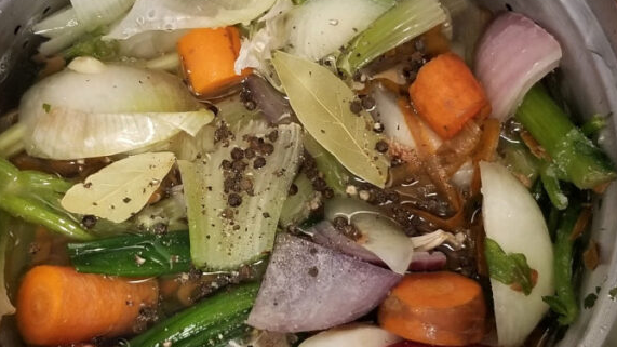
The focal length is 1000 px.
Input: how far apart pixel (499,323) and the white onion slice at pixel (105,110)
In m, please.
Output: around 0.157 m
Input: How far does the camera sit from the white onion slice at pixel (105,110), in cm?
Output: around 35.8 cm
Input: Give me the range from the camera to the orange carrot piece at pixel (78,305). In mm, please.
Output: around 351 mm
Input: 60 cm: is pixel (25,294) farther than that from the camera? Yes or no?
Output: no
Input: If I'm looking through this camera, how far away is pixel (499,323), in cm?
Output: around 34.5 cm
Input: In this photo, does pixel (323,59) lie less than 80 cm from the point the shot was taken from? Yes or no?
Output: yes
